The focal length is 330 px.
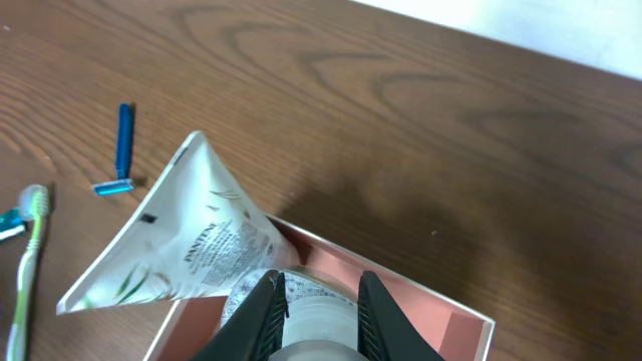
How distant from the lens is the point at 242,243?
0.574 feet

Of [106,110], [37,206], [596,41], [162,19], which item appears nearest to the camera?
[596,41]

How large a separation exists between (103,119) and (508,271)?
1.531 ft

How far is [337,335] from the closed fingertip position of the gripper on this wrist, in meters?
0.018

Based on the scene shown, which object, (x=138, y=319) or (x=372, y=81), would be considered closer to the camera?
(x=138, y=319)

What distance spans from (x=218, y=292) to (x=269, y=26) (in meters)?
0.341

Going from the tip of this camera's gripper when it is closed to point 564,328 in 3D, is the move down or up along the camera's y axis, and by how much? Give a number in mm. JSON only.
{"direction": "down", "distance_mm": 90}

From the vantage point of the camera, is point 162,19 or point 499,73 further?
point 162,19

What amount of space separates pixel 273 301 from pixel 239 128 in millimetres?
312

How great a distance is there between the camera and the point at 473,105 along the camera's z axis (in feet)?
1.119

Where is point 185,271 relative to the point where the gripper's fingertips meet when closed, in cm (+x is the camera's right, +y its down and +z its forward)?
(-6.0, 0.7, 5.3)

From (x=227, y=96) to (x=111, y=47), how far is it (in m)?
0.190

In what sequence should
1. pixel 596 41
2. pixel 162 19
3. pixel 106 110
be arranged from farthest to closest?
pixel 162 19
pixel 106 110
pixel 596 41

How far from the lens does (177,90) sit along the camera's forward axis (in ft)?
1.285

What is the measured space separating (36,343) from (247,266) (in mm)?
285

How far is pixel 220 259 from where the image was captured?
0.164 metres

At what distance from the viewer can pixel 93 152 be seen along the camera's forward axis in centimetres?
37.7

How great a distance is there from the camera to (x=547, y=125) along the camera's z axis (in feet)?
1.067

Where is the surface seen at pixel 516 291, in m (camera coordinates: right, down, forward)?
(0.173, 0.098, 0.281)

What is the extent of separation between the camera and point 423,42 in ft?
1.222

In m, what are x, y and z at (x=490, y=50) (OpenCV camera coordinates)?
(0.191, -0.143, 0.359)

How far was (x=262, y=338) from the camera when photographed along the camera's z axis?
0.210ft

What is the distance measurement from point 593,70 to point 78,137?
0.581 m

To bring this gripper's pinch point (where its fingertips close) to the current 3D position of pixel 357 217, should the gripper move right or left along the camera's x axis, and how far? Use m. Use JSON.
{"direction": "right", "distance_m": 0.039}

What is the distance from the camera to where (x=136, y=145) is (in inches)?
14.69

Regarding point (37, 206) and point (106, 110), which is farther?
point (106, 110)

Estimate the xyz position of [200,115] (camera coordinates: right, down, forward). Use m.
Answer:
(-0.137, -0.073, 0.376)
